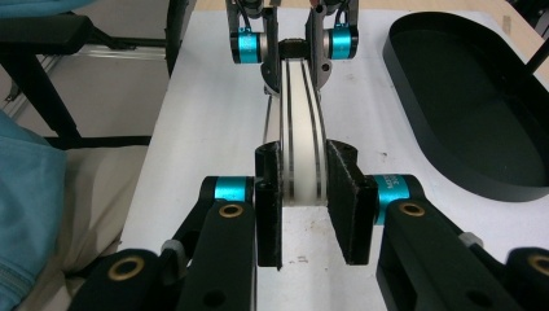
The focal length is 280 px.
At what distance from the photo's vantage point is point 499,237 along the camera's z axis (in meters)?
0.25

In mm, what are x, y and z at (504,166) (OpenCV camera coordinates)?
(244, 12, 296)

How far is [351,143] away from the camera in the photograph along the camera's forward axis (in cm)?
31.3

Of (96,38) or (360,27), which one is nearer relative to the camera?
(360,27)

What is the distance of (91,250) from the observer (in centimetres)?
41.5

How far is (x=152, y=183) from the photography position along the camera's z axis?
283 mm

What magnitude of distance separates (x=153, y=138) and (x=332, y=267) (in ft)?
0.76

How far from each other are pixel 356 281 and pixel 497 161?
0.687ft

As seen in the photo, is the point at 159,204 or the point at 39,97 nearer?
the point at 159,204

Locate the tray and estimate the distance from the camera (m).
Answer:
(468,97), 0.355 m

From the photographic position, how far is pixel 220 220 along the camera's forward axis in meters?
0.06

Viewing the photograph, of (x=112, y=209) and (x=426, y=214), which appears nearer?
(x=426, y=214)

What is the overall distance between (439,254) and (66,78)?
161.1cm

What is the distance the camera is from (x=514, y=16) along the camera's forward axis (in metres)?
0.51

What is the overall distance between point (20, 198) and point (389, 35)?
0.51m

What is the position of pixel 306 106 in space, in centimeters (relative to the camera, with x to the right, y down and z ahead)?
(1.1, -1.7, 9.7)

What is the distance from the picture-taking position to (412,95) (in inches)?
12.59

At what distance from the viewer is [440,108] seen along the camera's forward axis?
1.127 feet

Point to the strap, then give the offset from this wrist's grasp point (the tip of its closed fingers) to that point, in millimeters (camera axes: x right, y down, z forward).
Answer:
(301, 130), offset (0, -14, -22)
